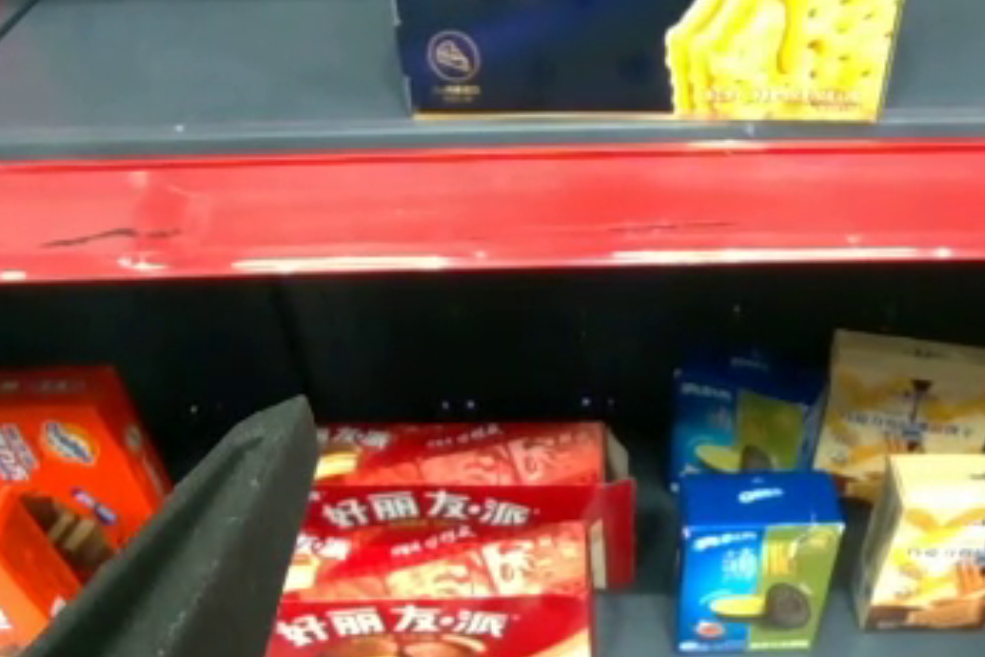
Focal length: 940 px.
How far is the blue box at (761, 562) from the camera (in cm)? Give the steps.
Actual span ≈ 9.7 cm
Opposite edges: (683, 562), (835, 562)
Apparent span = 835 - 683 = 152 px
Distance from the camera = focal length × actual span / apparent span = 940 × 9.7 / 152 = 60.0 cm
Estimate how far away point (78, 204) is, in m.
0.316
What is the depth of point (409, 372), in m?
0.753
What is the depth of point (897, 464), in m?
0.590
